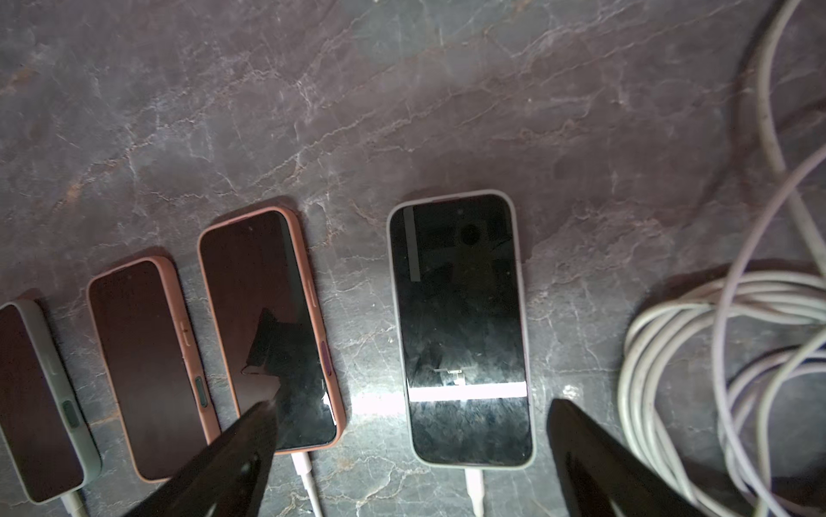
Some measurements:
Q: if the hand moves 12cm straight ahead, does it still fall short of the phone located at (451, 235)
Yes or no?
A: no
Q: sideways + vertical offset from gripper axis to the phone located at (451, 235)
[centimeters] Tell me briefly.
A: 2.5cm to the right and 2.0cm up in the gripper frame.
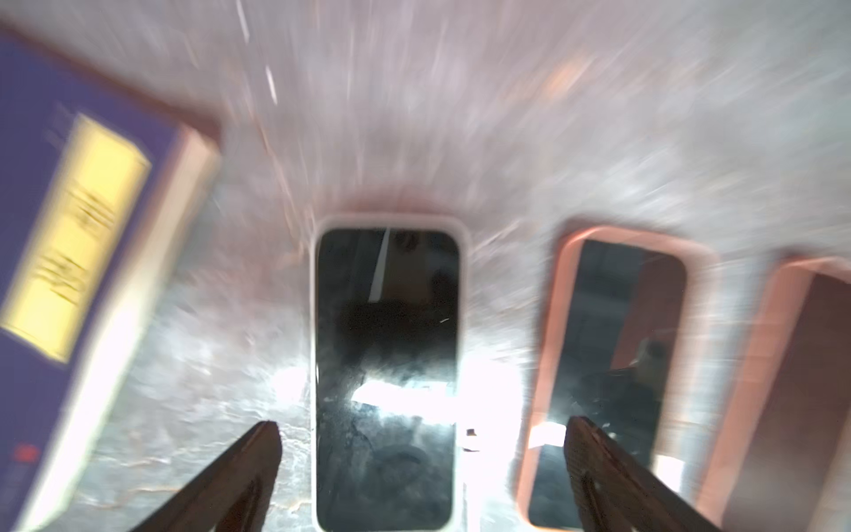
Q: if the hand moves 3cm straight ahead, does it still fall short of the phone located at (388, 264)
Yes or no?
A: yes
Q: sideways + vertical offset from gripper axis to the phone located at (388, 264)
[centimeters] Tell me briefly.
A: 1.6cm to the left and 2.2cm up in the gripper frame.
